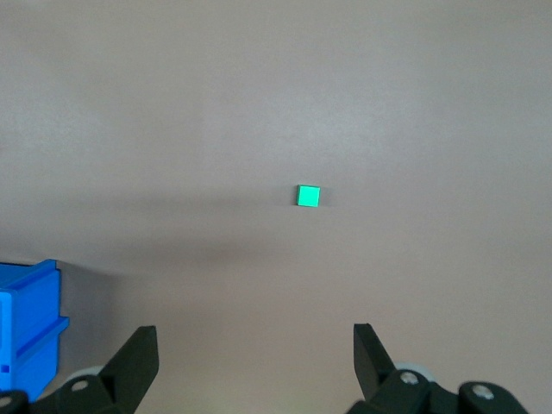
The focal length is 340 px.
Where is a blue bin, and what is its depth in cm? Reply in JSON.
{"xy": [33, 323], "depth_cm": 56.5}
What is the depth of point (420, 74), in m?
0.598
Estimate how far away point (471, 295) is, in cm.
66.3
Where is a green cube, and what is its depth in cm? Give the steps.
Location: (307, 193)
Opposite edges: (307, 206), (309, 186)
Size in pixels = √((309 - 307)² + (206 - 186)²) = 20 px
Physical size ≈ 3.7 cm
Distance from the camera = focal length × physical size / size in pixels = 340 × 3.7 / 20 = 62.9 cm
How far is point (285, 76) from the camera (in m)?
0.596
